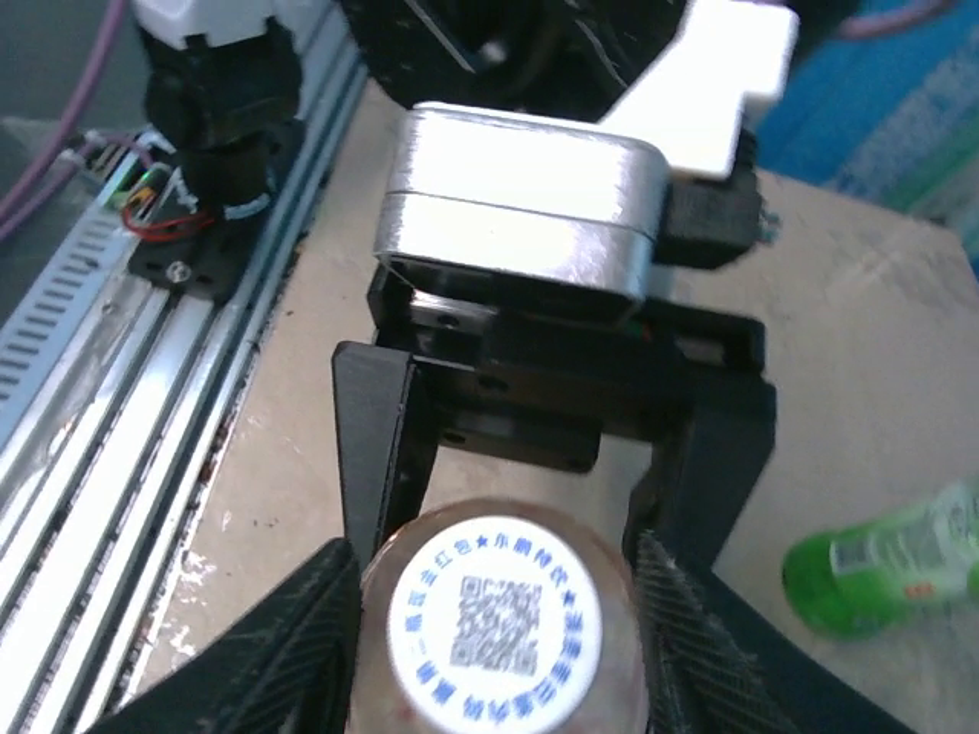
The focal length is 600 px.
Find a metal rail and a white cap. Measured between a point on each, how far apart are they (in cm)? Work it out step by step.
Metal rail: pixel (138, 404), depth: about 37.3 cm
White cap: pixel (494, 618), depth: about 8.2 cm
Offset across the image: about 22.1 cm
Depth offset = 37.3 - 8.2 = 29.1 cm
Straight-line distance = sqrt(offset across the image^2 + depth offset^2) = sqrt(22.1^2 + 29.1^2) = 36.5 cm
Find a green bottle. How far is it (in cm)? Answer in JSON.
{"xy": [868, 577], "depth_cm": 35.6}
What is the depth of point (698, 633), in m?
0.067
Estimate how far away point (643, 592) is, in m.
0.090
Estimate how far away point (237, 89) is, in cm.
35.9
